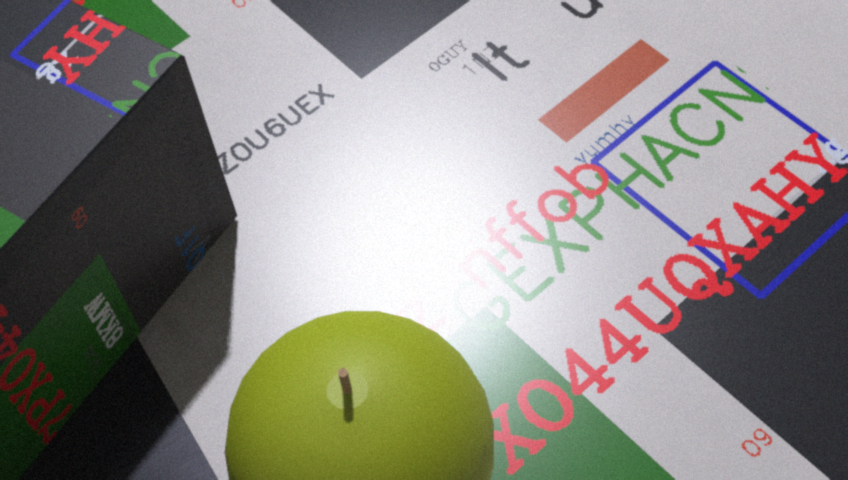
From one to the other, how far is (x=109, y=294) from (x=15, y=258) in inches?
2.04

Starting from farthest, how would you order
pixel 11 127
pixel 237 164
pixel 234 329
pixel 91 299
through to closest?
pixel 237 164 > pixel 234 329 > pixel 91 299 > pixel 11 127

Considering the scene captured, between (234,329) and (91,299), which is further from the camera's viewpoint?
(234,329)

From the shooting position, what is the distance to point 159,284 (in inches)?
16.13

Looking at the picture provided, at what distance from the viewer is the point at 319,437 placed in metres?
0.32

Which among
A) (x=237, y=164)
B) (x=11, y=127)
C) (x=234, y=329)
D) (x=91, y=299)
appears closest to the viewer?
(x=11, y=127)

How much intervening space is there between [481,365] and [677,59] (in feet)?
0.47

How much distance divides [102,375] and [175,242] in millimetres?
48

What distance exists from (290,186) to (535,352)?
0.11 m

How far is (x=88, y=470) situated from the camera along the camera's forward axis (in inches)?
15.31

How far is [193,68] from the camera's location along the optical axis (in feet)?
1.56

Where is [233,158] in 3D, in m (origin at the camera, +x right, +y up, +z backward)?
(-0.068, 0.029, -0.451)

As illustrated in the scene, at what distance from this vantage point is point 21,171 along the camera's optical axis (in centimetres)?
34.4

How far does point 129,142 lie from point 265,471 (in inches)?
4.09

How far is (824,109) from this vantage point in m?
0.45

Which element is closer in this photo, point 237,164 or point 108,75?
point 108,75

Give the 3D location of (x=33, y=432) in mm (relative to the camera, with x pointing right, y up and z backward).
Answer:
(-119, -59, -383)

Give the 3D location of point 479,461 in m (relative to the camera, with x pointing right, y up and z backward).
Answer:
(0.015, -0.059, -0.334)

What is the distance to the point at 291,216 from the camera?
1.431 ft

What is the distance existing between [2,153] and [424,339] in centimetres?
12.7

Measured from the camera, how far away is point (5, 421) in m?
0.37

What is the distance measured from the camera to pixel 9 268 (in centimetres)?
33.7
